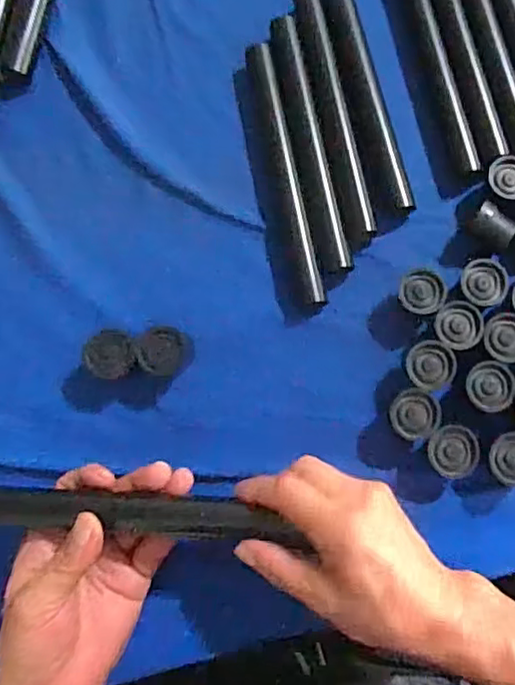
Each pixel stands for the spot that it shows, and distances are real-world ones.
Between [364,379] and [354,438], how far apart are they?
0.142ft

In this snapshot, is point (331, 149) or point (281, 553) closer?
point (281, 553)

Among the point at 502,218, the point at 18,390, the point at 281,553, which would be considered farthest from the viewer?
the point at 18,390

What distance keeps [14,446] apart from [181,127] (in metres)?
0.268

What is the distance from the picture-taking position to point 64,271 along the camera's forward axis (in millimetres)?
483

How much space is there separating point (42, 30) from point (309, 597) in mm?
481

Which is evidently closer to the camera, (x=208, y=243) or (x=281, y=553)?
(x=281, y=553)

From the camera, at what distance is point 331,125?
1.517ft

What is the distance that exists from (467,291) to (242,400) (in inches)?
7.29

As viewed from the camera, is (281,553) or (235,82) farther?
(235,82)

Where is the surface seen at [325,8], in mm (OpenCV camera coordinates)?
(58, -280, 477)

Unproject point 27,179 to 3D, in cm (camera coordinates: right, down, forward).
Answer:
(-17.2, -13.0, 49.7)

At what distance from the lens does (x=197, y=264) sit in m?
0.474

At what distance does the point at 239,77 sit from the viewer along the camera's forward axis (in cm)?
49.3

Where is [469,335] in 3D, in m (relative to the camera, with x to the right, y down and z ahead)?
(0.154, -0.006, 0.415)

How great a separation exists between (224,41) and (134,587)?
420 millimetres

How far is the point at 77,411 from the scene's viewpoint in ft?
1.526

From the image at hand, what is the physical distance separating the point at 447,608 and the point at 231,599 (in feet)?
0.547

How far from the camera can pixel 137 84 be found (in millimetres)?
503

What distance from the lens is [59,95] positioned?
1.662 ft

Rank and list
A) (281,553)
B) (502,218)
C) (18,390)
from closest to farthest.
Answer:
(281,553) < (502,218) < (18,390)

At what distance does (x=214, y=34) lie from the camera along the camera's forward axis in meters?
0.503

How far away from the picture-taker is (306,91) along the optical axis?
0.469 metres
